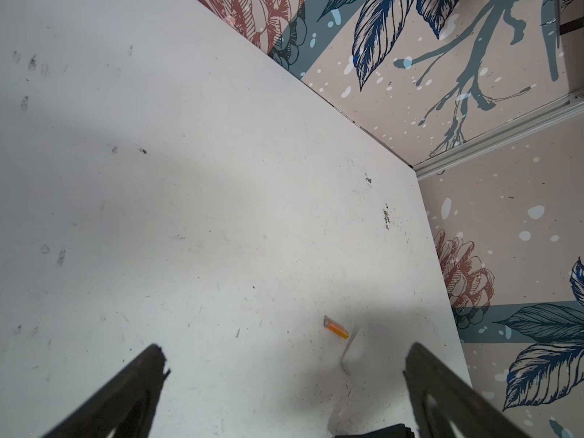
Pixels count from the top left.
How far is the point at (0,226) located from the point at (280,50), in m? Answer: 0.469 metres.
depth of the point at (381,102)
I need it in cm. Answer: 61.2 centimetres.
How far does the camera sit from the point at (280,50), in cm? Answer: 46.5 centimetres.
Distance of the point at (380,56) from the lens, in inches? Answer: 19.9 inches.
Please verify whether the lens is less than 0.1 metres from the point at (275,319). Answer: No.
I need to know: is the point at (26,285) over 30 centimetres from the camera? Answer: No.
